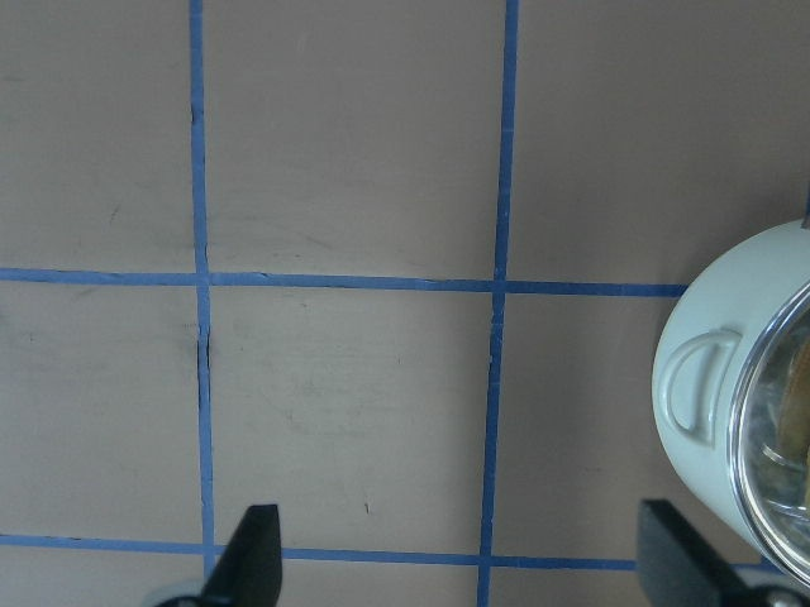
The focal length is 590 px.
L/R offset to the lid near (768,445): Right: 21.5 cm.
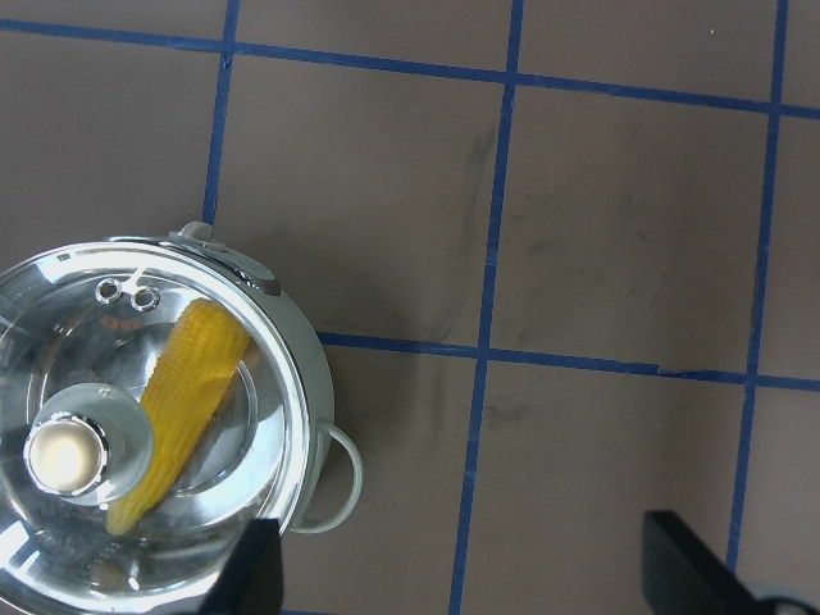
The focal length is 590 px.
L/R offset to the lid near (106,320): Left: 23.2 cm.
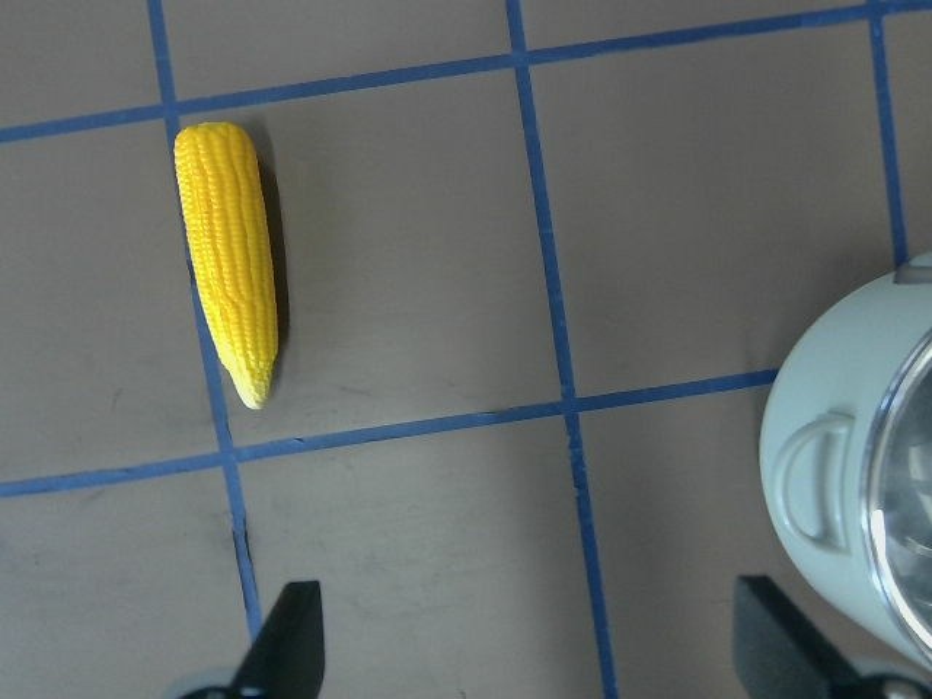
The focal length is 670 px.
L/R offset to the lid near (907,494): Right: 22.2 cm.
